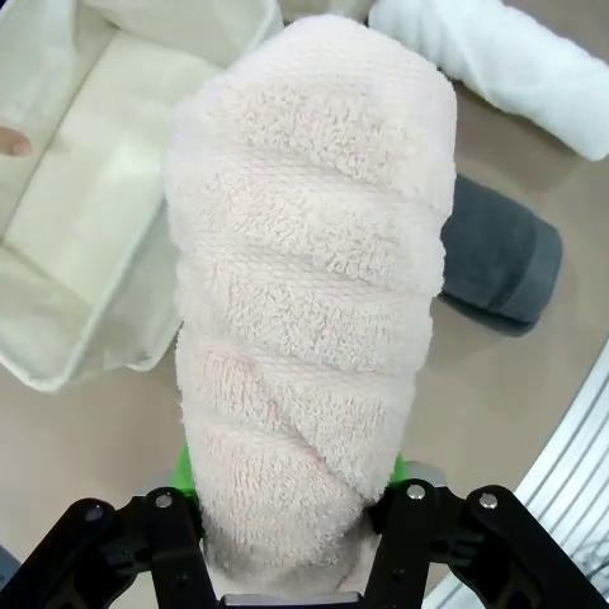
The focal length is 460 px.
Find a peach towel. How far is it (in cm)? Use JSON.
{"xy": [310, 292], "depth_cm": 8.5}
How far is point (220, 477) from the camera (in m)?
0.099
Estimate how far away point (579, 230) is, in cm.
32.3
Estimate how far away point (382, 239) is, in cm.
8.3
